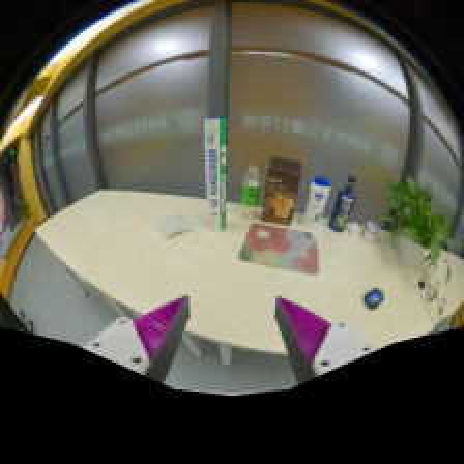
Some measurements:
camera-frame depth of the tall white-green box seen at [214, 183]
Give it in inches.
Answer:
The tall white-green box seen at [214, 183] sits about 21.5 in away.
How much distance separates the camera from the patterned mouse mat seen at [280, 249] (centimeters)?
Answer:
58.0 cm.
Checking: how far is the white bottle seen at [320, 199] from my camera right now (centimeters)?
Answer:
The camera is 60.6 cm from the white bottle seen at [320, 199].
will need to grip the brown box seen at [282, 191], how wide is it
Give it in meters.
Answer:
Around 0.119 m across.
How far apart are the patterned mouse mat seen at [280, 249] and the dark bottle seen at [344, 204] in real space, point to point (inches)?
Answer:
12.4 in
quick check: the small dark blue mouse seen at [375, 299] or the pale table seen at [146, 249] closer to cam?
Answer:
That would be the small dark blue mouse.
